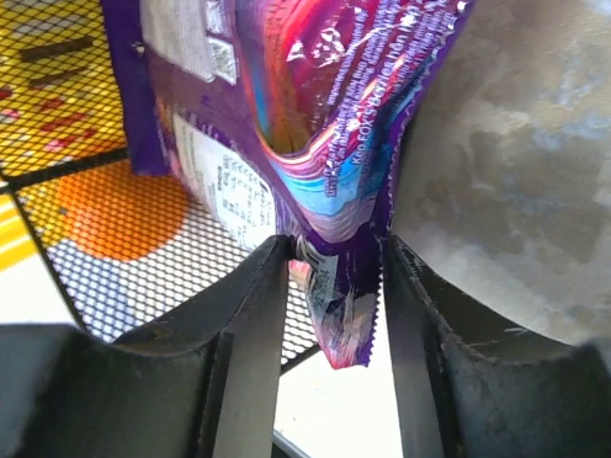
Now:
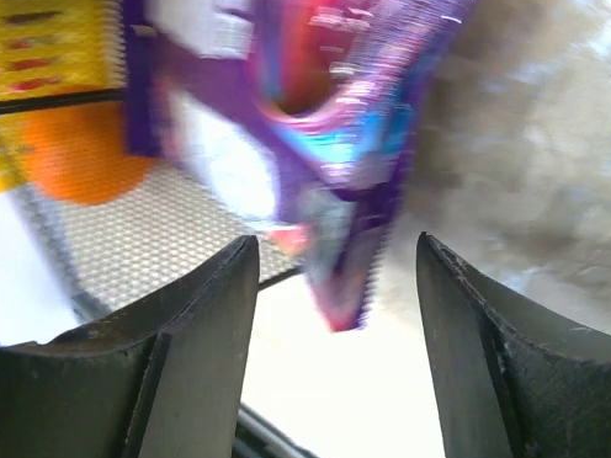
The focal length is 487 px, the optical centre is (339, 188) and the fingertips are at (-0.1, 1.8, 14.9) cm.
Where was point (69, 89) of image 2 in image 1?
[104, 145]
